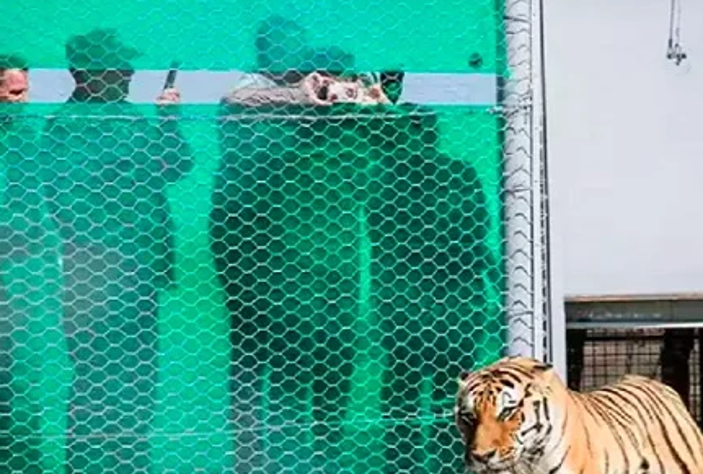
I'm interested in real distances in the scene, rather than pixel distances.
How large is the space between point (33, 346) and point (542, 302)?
206cm

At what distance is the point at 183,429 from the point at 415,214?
1296 millimetres

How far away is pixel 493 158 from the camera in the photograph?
5.66 m

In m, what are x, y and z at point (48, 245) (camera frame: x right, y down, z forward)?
(-1.17, 0.03, 5.23)

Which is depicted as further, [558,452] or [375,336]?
[375,336]

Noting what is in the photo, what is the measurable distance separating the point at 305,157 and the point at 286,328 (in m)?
0.70

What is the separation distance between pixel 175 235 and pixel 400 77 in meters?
1.15

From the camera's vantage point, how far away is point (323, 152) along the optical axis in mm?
5555

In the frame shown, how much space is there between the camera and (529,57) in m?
5.63

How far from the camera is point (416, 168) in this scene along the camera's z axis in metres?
5.61

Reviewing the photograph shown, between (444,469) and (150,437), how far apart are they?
4.04ft

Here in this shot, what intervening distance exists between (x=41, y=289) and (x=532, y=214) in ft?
6.56

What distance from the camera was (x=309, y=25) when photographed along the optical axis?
553 cm

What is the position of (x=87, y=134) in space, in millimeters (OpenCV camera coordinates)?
(-1029, -400, 5290)

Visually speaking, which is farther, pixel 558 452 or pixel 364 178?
pixel 364 178

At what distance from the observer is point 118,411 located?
524 cm

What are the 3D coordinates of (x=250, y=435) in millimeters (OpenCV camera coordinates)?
(-403, 793, 5381)

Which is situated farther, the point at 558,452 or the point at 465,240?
the point at 465,240

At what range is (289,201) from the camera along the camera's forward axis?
5503 millimetres

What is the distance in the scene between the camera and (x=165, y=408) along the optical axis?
5.29 meters

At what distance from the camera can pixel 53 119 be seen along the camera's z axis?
5.27m
